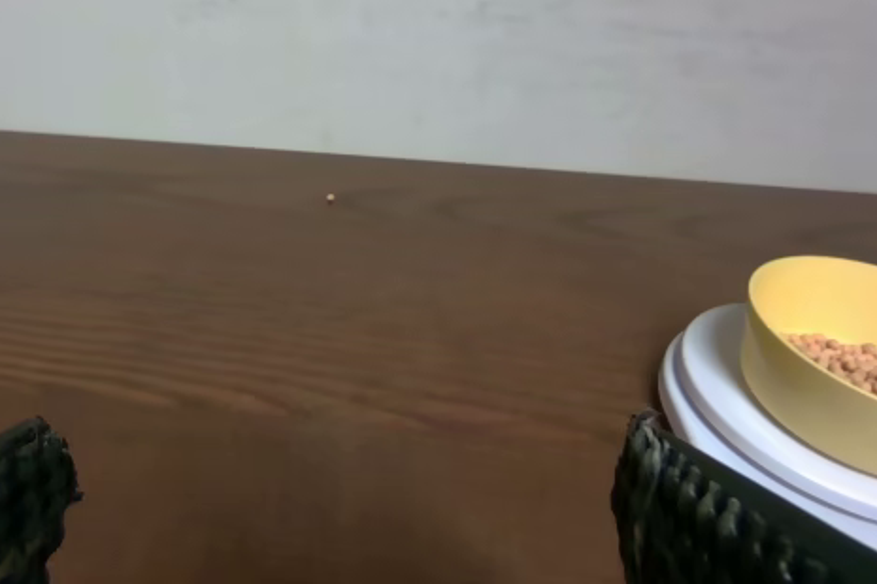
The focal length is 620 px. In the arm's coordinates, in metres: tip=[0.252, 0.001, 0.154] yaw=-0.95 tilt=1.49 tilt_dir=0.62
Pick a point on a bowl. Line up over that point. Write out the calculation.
Bowl: pixel (849, 300)
Where the gripper would land: below the image
Error right in the image ≈ 0.262 m
Error up in the image ≈ 0.190 m
Image right, in the arm's axes = (cos(yaw), sin(yaw)) = (cos(-0.95), sin(-0.95)) = (0.582, -0.813)
Image up, in the arm's axes = (-sin(yaw), cos(yaw)) = (0.813, 0.582)
Move = error right * image right + error up * image up = 0.262 * (0.582, -0.813) + 0.190 * (0.813, 0.582) = (0.307, -0.102) m
Goal = tip + move = (0.252, 0.001) + (0.307, -0.102) = (0.559, -0.101) m
Distance to move = sqrt(0.307^2 + (-0.102)^2) = 0.324 m
Lined up to begin with (within 0.02 m)? 0.324 >= 0.02, so no
